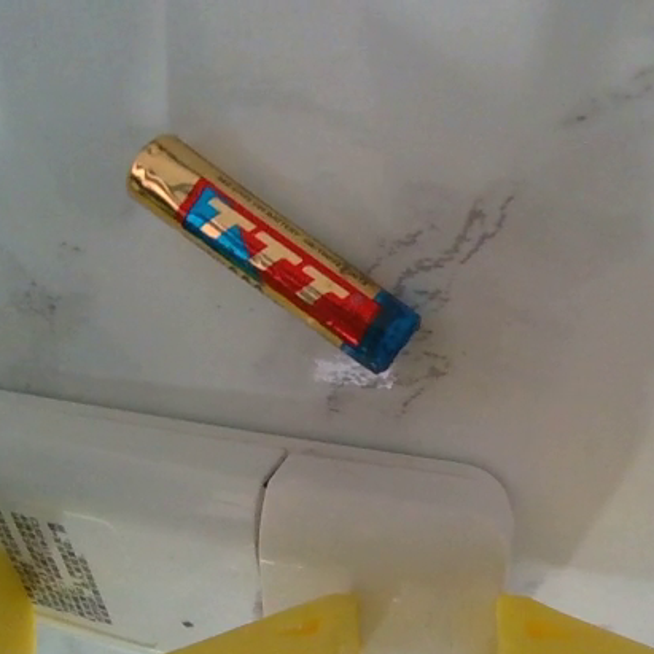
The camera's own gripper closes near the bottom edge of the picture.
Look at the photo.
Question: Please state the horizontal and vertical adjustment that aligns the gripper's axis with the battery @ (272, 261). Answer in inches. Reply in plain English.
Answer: You'd move 1 in to the left and 2 in up.

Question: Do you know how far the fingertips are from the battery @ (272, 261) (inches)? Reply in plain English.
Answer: I estimate 2 in.

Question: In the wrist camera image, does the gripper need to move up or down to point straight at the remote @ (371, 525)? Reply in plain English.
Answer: Up, as the camera sees it.

